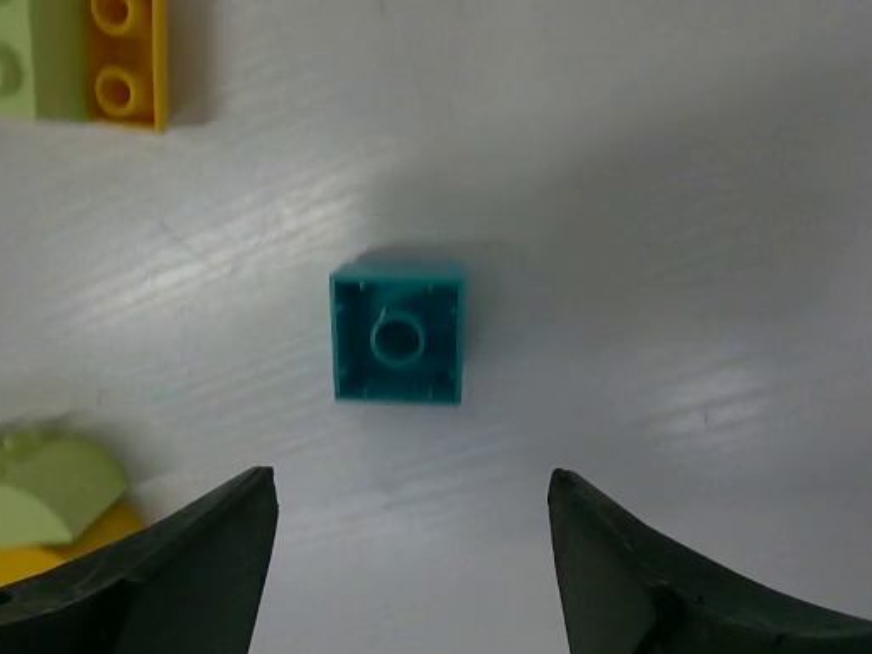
Tell me the sideways distance I'd have to cover to line up with the lime-green brick at (x=24, y=485). Use a full sentence.

The side offset from the fingertips to the lime-green brick at (x=24, y=485) works out to 4.1 inches left.

Estimate how far from the lens the lime-green brick at (x=24, y=485) is. Tell me briefly.

The lime-green brick at (x=24, y=485) sits 6.9 inches from the camera.

How far forward until the jaws are level with the small teal-blue lego at (x=396, y=311)? Use a full sentence.

The axial distance from the jaws to the small teal-blue lego at (x=396, y=311) is 1.4 inches.

